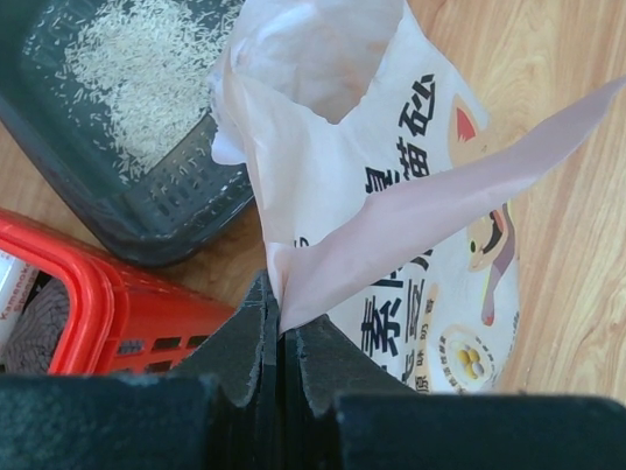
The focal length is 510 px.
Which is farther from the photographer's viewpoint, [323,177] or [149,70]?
[149,70]

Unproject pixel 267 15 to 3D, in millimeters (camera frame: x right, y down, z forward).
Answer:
(-16, -76, 173)

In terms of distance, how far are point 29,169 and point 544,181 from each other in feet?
1.572

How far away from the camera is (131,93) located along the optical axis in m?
0.472

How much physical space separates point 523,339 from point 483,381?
12.6 cm

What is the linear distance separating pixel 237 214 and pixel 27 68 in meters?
0.322

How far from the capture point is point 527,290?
372mm

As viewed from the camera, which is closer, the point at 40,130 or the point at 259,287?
the point at 259,287

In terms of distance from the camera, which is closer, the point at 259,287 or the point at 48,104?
the point at 259,287

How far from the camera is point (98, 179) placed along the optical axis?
455mm

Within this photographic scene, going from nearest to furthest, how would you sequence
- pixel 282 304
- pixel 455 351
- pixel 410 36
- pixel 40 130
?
pixel 282 304 < pixel 410 36 < pixel 455 351 < pixel 40 130

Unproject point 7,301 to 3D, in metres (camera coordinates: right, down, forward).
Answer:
(-0.207, 0.045, 0.329)

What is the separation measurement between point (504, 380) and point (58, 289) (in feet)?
1.042

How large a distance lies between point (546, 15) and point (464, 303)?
0.859 feet

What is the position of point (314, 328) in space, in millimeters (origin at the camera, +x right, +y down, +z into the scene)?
(0, 18, 101)

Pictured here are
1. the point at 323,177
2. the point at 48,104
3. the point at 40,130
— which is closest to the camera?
the point at 323,177

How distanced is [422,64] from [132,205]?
0.248 meters

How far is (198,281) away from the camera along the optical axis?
1.437ft

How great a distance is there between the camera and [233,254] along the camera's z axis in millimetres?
432

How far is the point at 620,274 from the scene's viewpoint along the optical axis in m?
0.358

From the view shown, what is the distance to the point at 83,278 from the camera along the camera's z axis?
0.614 ft

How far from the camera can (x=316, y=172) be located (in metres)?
0.155

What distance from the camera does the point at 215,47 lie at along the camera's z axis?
45.8cm
